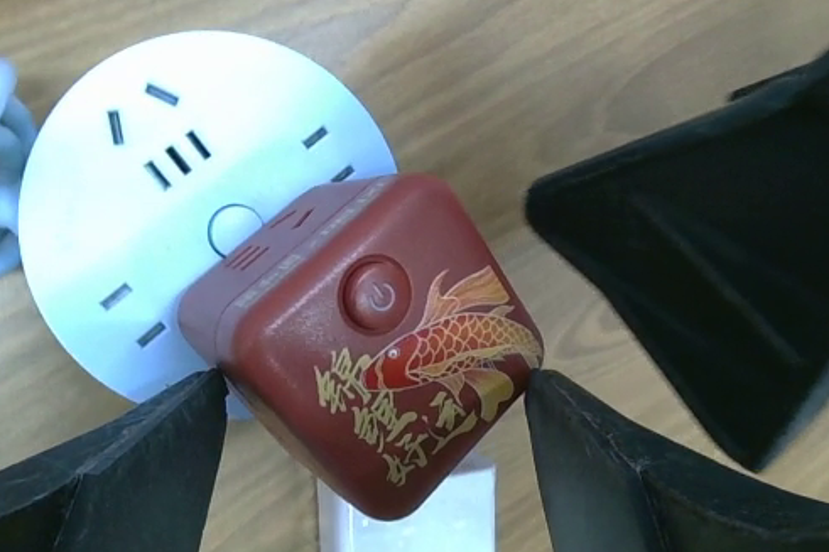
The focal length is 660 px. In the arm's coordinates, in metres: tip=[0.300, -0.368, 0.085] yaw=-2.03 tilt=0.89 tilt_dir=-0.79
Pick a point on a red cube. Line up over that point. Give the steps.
Red cube: pixel (368, 326)
Going straight down, the gripper lands at: (375, 381)
Offset right in the image ~ -0.008 m
Offset up in the image ~ 0.015 m
Image right, in the arm's axes = (cos(yaw), sin(yaw)) = (cos(-2.03), sin(-2.03)) = (-0.443, -0.896)
Image up, in the arm's axes = (-sin(yaw), cos(yaw)) = (0.896, -0.443)
Move = offset right * image right + offset up * image up = -0.008 * (-0.443, -0.896) + 0.015 * (0.896, -0.443) = (0.017, 0.001) m
New position = tip + move = (0.300, -0.368) + (0.017, 0.001) = (0.317, -0.367) m
Length of the move = sqrt(0.017**2 + 0.001**2) = 0.017 m
Lined up to begin with (within 0.02 m)? 0.017 < 0.02, so yes
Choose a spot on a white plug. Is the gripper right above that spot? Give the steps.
White plug: pixel (181, 144)
Going straight down, the gripper lands at: (375, 381)
Offset right in the image ~ -0.039 m
Offset up in the image ~ 0.056 m
Image right, in the arm's axes = (cos(yaw), sin(yaw)) = (cos(-2.03), sin(-2.03)) = (-0.443, -0.896)
Image up, in the arm's axes = (-sin(yaw), cos(yaw)) = (0.896, -0.443)
Move = offset right * image right + offset up * image up = -0.039 * (-0.443, -0.896) + 0.056 * (0.896, -0.443) = (0.067, 0.010) m
New position = tip + move = (0.300, -0.368) + (0.067, 0.010) = (0.367, -0.358) m
Length of the move = sqrt(0.067**2 + 0.010**2) = 0.068 m
Lined up (within 0.02 m)? 0.068 >= 0.02, so no
